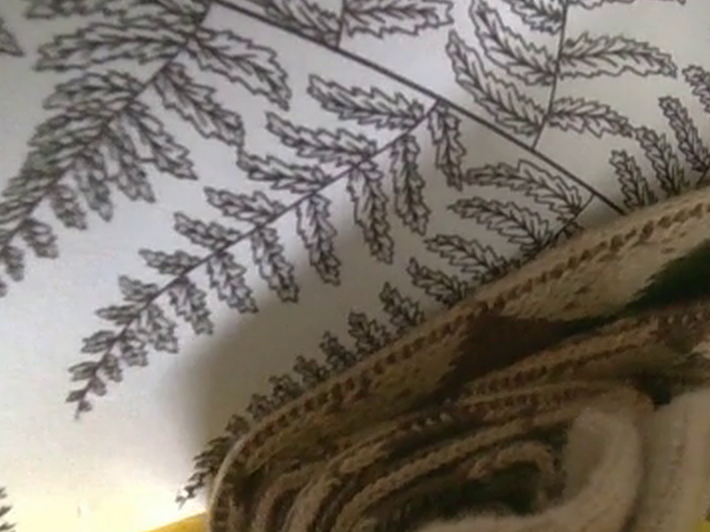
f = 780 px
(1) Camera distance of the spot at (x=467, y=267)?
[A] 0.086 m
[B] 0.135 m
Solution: [A] 0.086 m
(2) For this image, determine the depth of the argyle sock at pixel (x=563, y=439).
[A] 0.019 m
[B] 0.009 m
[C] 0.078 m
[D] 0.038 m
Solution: [C] 0.078 m
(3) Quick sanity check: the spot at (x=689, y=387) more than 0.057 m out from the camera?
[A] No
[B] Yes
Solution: [B] Yes
